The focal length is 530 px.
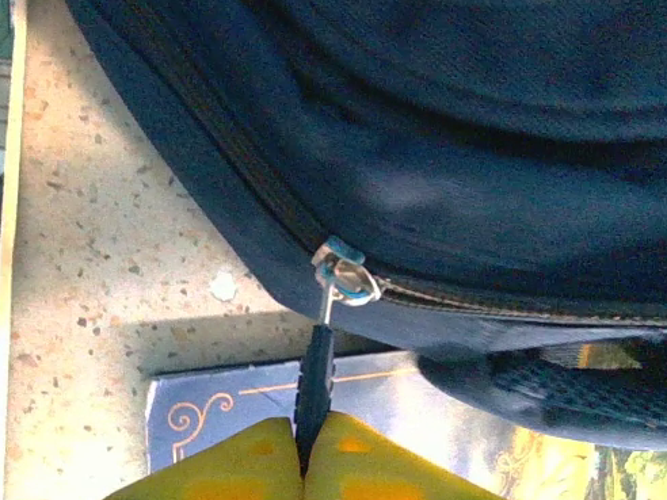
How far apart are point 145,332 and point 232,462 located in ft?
0.272

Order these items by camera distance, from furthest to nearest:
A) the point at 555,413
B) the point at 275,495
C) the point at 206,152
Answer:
1. the point at 555,413
2. the point at 206,152
3. the point at 275,495

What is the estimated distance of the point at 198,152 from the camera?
12.9cm

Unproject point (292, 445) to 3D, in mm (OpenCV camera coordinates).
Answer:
(-6, 30, 79)

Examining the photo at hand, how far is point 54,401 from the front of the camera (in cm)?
13.8

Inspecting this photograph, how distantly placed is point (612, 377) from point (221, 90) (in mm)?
135

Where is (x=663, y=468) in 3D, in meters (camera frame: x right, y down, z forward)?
(0.128, 0.085, 0.211)

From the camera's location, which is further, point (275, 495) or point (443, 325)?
point (443, 325)

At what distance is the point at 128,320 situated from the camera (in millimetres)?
144

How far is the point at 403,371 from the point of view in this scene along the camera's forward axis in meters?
0.166

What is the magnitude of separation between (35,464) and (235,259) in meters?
0.078

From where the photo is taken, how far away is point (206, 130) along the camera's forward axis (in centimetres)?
12.6

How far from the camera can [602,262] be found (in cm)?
15.3

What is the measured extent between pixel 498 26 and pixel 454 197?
0.058 metres

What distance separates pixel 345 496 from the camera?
0.068m

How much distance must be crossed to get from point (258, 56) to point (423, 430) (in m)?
0.123

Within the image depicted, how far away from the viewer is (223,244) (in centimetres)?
15.2

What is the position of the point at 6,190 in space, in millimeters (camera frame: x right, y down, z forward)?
(-76, -14, 117)

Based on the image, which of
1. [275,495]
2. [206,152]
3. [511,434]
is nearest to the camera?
[275,495]

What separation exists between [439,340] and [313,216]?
0.050m

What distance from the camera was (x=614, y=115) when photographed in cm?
16.4

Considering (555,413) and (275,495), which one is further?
(555,413)

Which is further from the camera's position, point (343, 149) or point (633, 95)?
point (633, 95)
